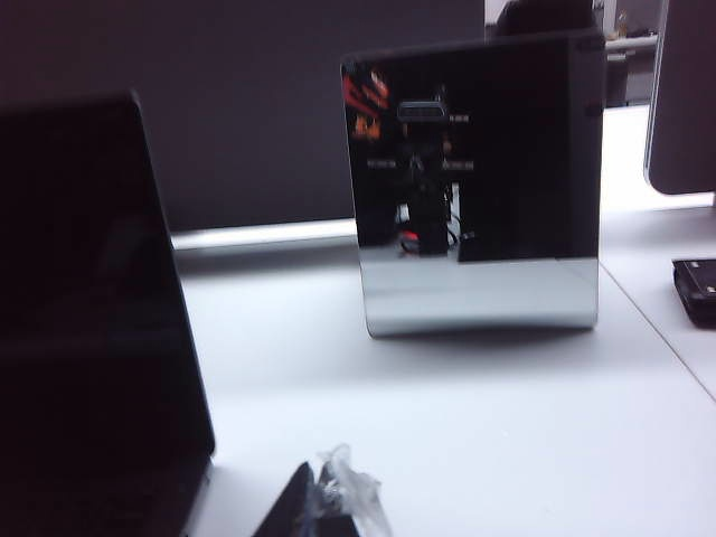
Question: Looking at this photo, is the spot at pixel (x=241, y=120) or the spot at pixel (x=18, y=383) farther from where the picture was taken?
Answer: The spot at pixel (x=241, y=120).

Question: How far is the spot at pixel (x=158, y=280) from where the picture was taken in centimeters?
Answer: 28.3cm.

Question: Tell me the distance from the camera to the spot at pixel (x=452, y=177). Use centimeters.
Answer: 40.3cm.

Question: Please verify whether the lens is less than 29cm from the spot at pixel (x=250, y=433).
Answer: No.

